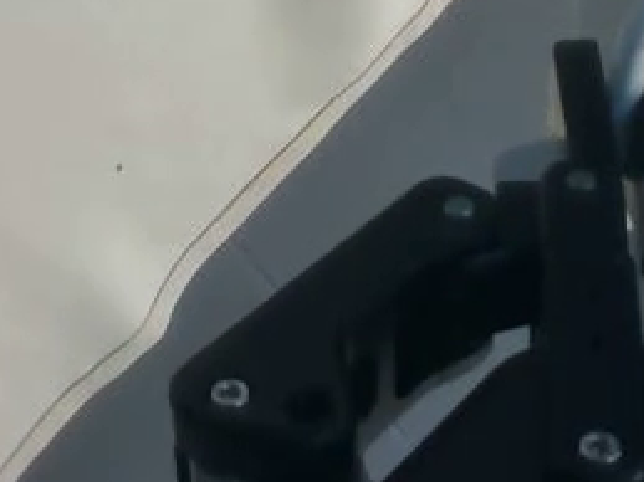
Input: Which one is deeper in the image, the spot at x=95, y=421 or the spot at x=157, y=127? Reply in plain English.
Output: The spot at x=95, y=421 is deeper.
